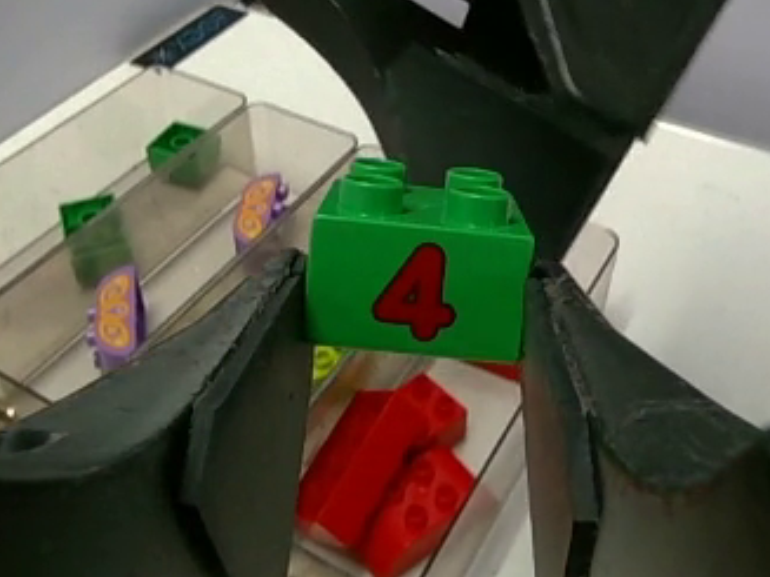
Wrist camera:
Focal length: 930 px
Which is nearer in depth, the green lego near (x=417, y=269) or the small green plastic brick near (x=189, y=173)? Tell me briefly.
Looks like the green lego.

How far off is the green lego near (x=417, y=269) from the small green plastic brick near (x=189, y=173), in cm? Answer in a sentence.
The distance is about 41.9 centimetres.

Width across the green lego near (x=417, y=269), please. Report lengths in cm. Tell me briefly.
Maybe 3.1 centimetres.

